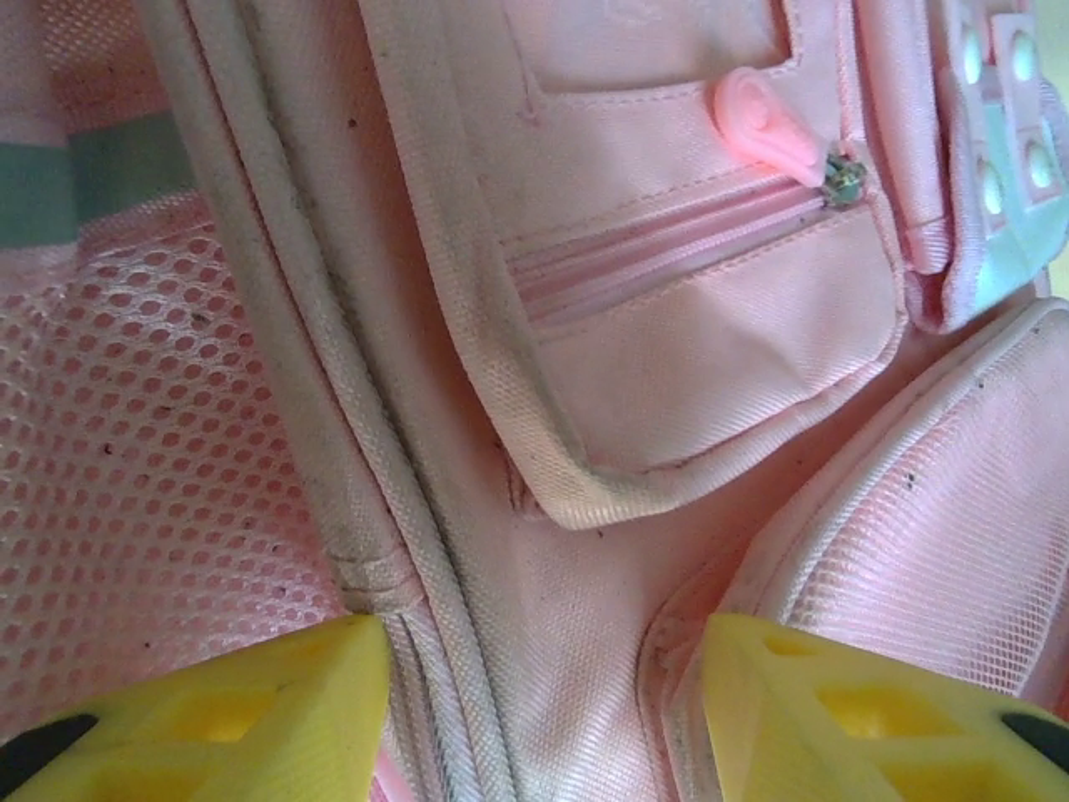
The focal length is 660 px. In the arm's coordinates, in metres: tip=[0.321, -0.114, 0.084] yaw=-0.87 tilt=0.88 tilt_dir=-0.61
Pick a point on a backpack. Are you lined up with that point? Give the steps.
Backpack: pixel (655, 318)
Where the gripper would land if lowered vertically: (522, 636)
Error right in the picture ≈ 0.033 m
Error up in the picture ≈ 0.043 m
Picture right, in the arm's axes = (cos(yaw), sin(yaw)) = (cos(-0.87), sin(-0.87)) = (0.645, -0.764)
Picture up, in the arm's axes = (-sin(yaw), cos(yaw)) = (0.764, 0.645)
Move = error right × picture right + error up × picture up = 0.033 × (0.645, -0.764) + 0.043 × (0.764, 0.645) = (0.054, 0.003) m
Goal = tip + move = (0.321, -0.114) + (0.054, 0.003) = (0.375, -0.111) m
Distance to move = √(0.054² + 0.003²) = 0.054 m
Lined up (within 0.02 m)? 0.054 ≥ 0.02, so no
